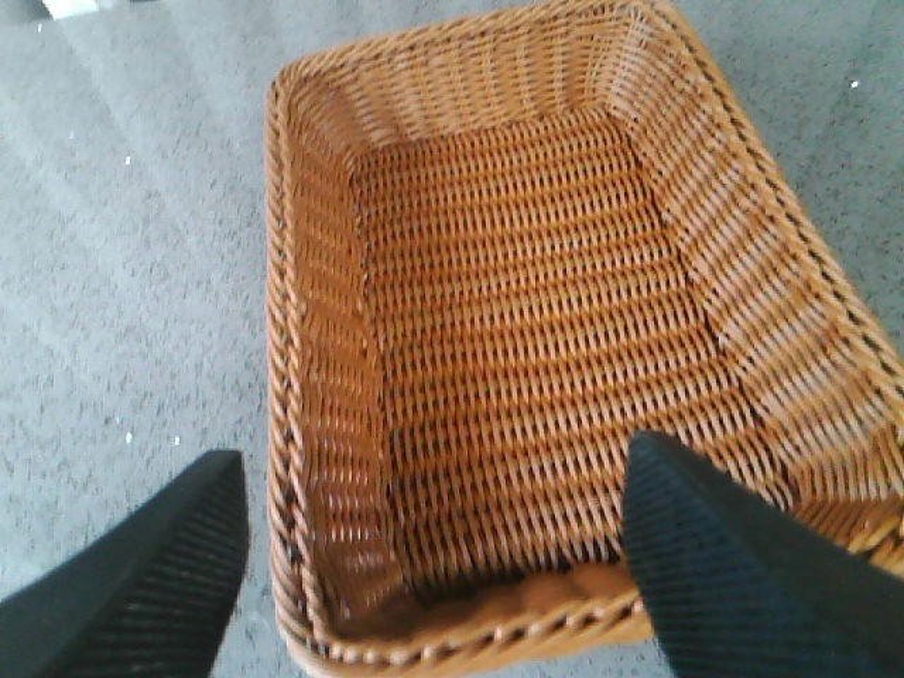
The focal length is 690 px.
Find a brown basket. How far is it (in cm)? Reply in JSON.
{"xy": [544, 247], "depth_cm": 37.9}
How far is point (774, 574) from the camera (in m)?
0.072
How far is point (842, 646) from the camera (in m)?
0.062
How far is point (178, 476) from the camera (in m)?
0.096
